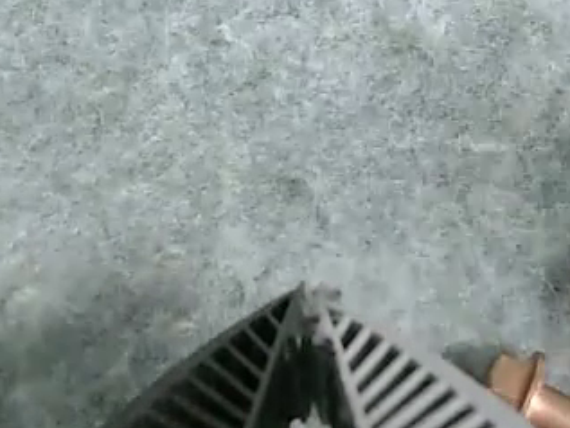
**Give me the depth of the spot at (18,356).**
It's roughly 6.9 in from the lens.

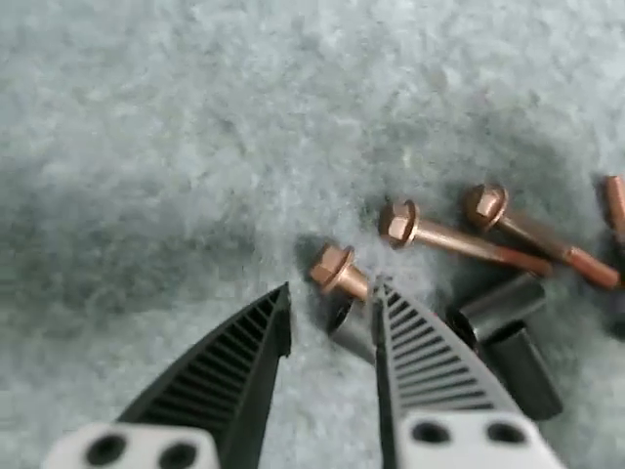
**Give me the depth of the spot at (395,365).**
It's roughly 3.6 in from the lens.

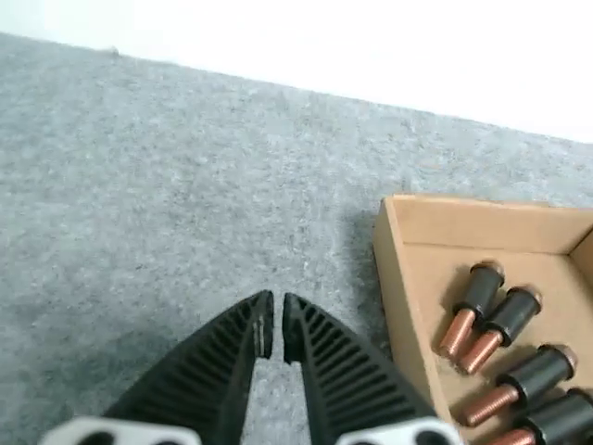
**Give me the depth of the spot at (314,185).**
It's roughly 12.6 in from the lens.

